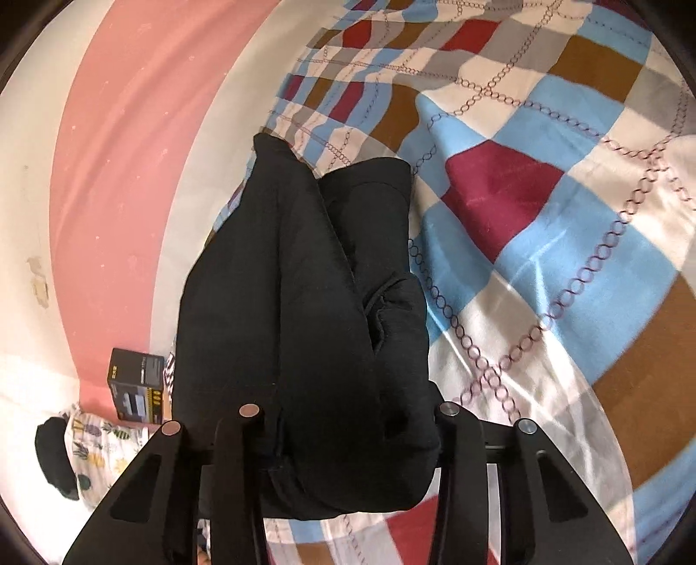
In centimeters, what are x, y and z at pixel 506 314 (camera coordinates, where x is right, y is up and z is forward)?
(8.1, -1.1, 11.8)

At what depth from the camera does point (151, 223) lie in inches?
23.51

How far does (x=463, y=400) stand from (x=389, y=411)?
0.064 metres

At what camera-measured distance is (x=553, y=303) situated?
0.320 ft

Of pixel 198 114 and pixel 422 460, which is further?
pixel 198 114

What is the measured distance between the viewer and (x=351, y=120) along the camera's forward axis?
295 millimetres

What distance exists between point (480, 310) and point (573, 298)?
53 millimetres

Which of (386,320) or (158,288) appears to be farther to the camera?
(158,288)

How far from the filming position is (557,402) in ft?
0.290

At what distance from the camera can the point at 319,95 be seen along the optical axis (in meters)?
0.395

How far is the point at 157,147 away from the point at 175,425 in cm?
71.1

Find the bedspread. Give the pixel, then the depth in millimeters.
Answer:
(544, 226), 104 millimeters

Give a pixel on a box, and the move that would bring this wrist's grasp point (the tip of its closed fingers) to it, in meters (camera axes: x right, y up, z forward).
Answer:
(137,387), offset (-0.843, -0.346, 0.657)

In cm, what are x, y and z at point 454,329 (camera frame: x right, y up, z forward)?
(6.2, -2.1, 14.3)

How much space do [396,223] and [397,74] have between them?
20.7 centimetres

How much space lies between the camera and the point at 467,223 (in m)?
0.143

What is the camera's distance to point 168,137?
47.0 cm

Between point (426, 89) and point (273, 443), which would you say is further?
point (426, 89)

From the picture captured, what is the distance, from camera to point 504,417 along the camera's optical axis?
0.108 meters

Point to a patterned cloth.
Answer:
[105,439]
